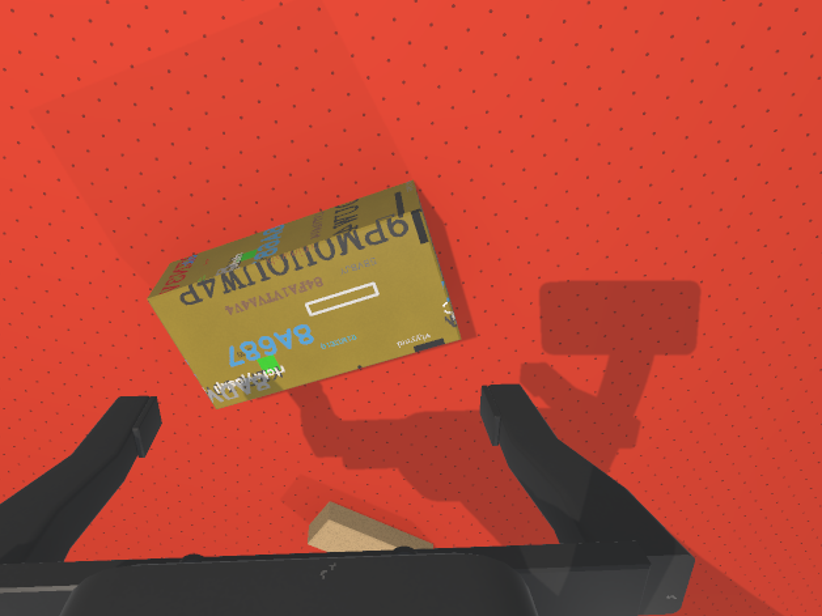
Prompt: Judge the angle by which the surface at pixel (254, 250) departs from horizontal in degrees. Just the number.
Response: 90

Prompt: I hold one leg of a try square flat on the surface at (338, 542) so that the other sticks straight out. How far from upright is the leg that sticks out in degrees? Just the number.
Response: 0

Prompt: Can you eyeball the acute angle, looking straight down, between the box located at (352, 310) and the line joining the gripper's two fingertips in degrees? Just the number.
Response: 18

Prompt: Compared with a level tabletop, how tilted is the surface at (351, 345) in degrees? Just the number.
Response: 0

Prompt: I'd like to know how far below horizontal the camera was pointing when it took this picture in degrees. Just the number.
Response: 60

